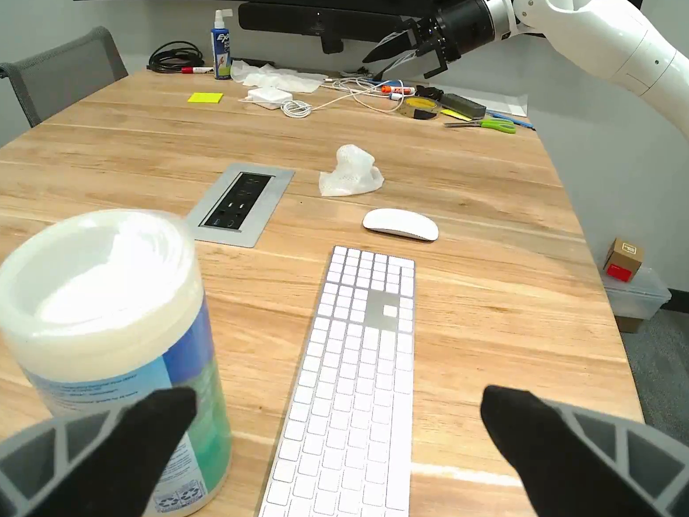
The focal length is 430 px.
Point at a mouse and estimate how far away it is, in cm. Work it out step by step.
Position in the image: (387, 220)
Edge pixels: (365, 215), (438, 230)
Apparent size = √((438 − 365)² + (230 − 215)²) = 75 px
True size ≈ 11.0 cm
Distance = focal length × true size / apparent size = 430 × 11.0 / 75 = 63.1 cm
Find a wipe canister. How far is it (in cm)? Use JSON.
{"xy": [97, 302], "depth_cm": 19.4}
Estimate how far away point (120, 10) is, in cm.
128.1
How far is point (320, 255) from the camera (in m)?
0.581
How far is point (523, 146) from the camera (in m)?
0.964
